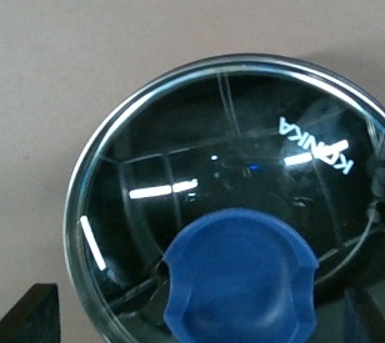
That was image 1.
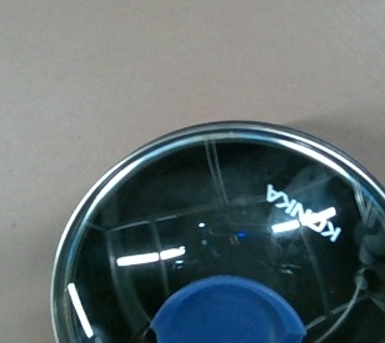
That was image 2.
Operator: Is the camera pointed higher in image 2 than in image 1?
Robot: Yes
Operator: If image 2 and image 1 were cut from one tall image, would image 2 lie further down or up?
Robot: Up
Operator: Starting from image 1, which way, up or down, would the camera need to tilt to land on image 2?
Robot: Up
